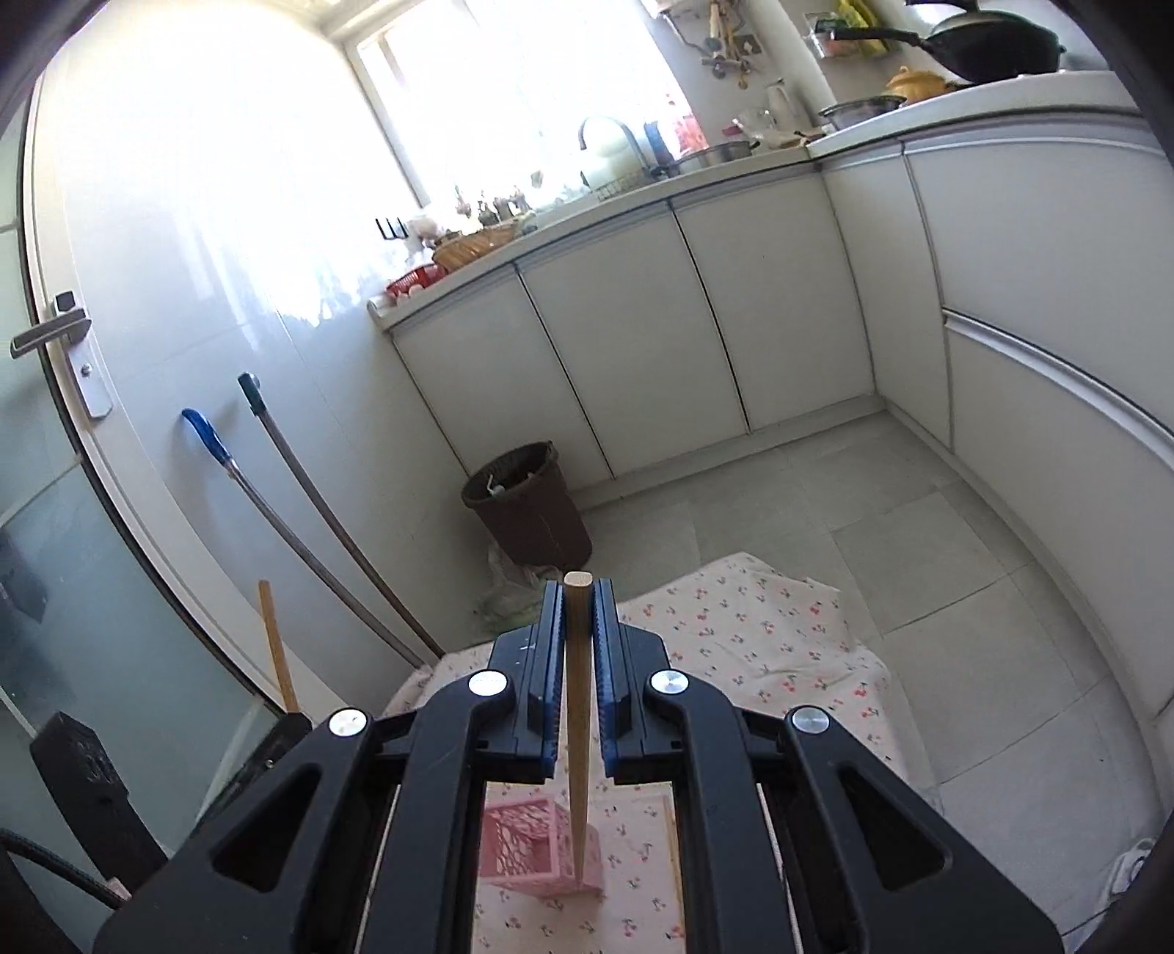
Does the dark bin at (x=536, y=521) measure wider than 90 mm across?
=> Yes.
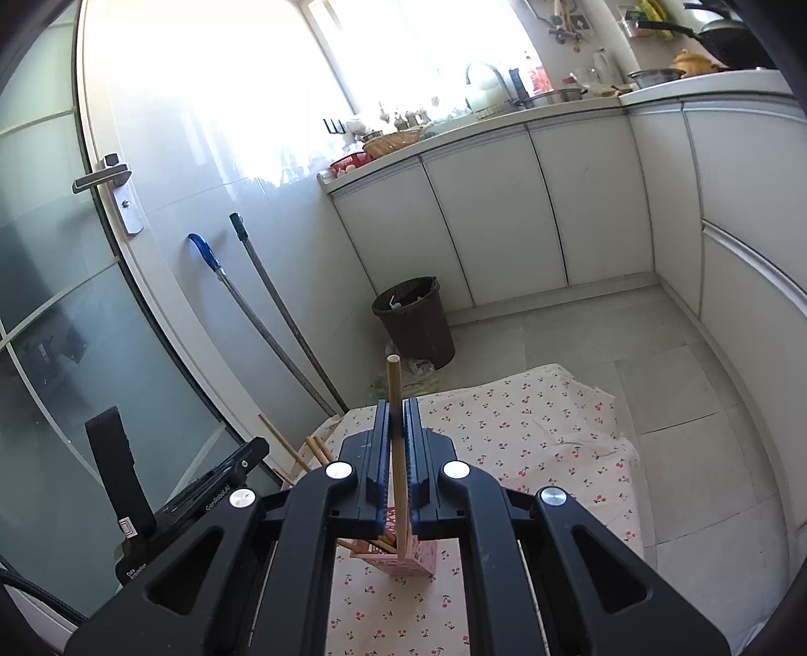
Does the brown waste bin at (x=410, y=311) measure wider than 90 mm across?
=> Yes.
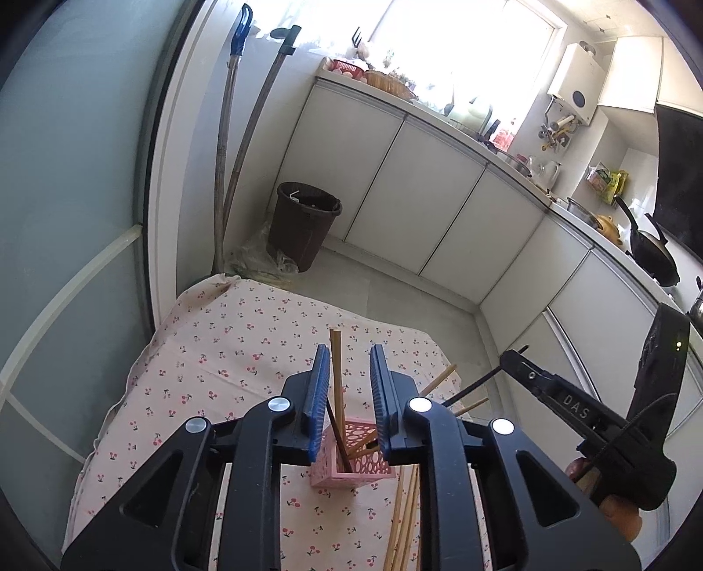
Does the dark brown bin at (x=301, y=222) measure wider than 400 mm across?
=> No.
